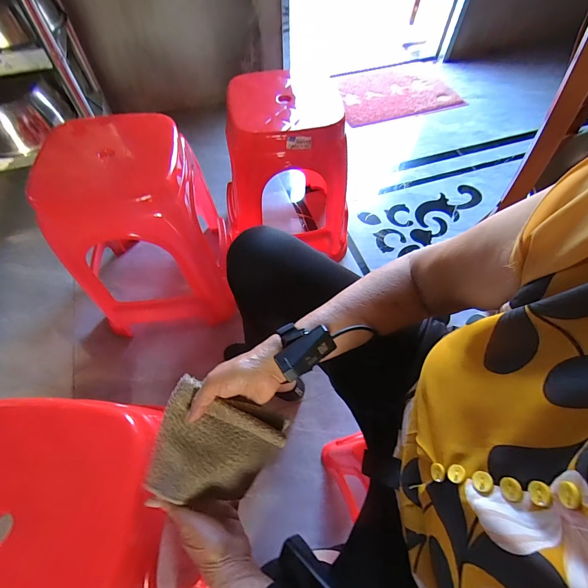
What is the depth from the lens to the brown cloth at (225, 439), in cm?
40.7
